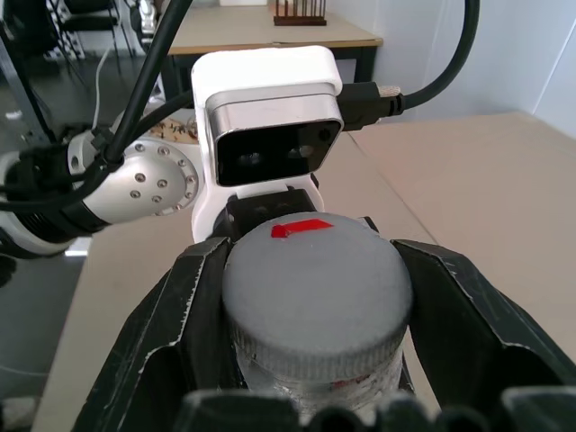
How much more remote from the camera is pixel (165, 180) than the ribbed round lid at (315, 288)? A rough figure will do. It's 13 cm farther away.
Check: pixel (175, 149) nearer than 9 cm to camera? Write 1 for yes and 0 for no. 0
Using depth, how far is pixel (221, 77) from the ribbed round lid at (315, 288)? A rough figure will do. 7 cm
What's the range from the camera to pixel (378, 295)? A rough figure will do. Around 8 cm.
